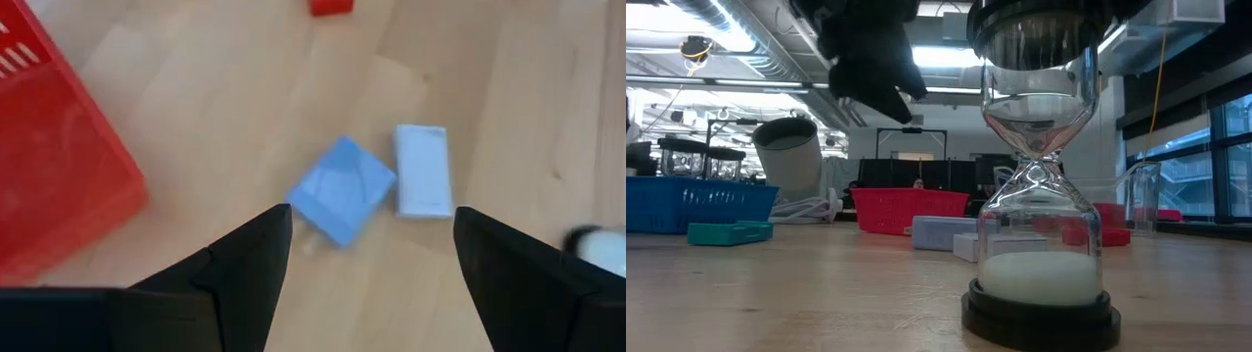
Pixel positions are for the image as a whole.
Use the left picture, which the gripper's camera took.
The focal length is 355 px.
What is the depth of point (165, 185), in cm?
22.5
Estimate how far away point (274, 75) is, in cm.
26.2
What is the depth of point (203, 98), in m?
0.25
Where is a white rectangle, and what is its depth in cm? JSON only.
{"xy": [424, 172], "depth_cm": 23.4}
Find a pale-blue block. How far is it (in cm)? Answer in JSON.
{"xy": [341, 190], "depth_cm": 21.0}
